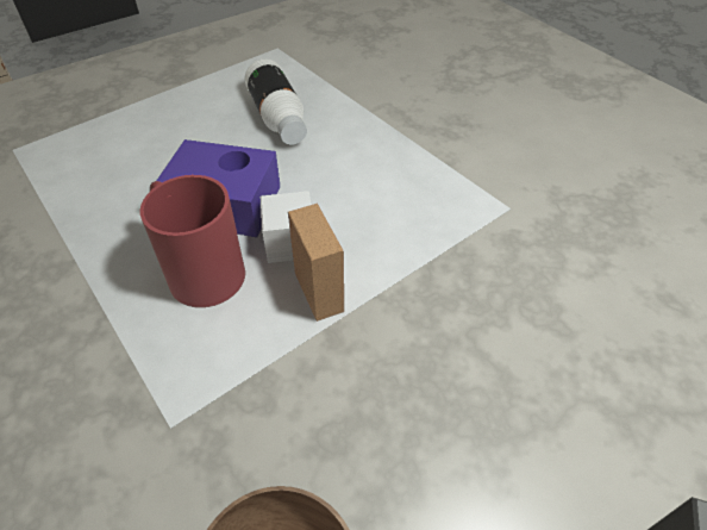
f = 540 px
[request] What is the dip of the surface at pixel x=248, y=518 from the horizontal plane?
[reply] 65 degrees
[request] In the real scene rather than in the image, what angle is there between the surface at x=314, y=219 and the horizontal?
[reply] 0 degrees
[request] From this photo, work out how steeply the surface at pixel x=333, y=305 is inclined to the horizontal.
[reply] 90 degrees
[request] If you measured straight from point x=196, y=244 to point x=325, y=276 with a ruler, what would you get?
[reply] 10.2 cm
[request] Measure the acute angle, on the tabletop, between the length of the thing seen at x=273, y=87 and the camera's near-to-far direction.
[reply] 22 degrees
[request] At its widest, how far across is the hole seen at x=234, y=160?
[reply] 3.1 cm
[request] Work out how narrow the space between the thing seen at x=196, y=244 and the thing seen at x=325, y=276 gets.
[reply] 4.5 cm
